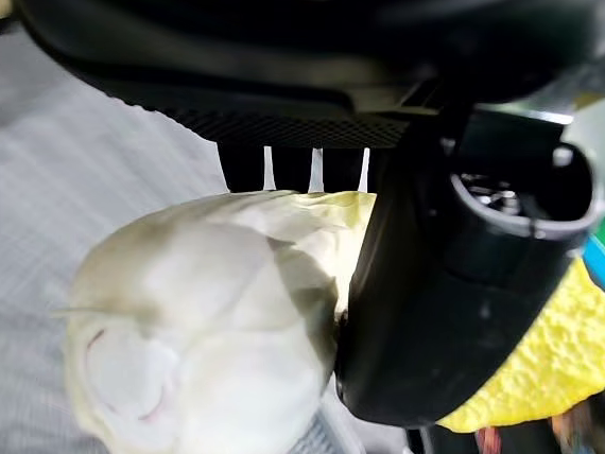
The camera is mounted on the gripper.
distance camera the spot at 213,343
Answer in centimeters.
about 8.2 centimeters
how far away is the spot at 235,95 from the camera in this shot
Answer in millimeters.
about 65 millimeters
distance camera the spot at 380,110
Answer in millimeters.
about 63 millimeters
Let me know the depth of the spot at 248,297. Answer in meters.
about 0.083 meters
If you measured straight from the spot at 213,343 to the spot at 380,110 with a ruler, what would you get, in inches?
about 2.6 inches
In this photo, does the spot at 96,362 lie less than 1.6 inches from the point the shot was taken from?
no
